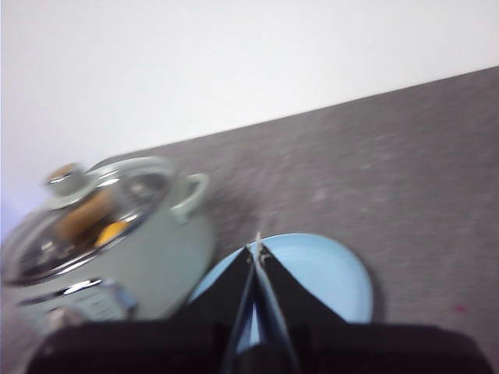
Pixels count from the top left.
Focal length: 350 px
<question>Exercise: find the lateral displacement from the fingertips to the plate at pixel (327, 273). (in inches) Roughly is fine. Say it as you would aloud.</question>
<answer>Right by three inches</answer>
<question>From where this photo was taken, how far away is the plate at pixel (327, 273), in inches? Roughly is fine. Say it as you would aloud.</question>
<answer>Fifteen inches</answer>
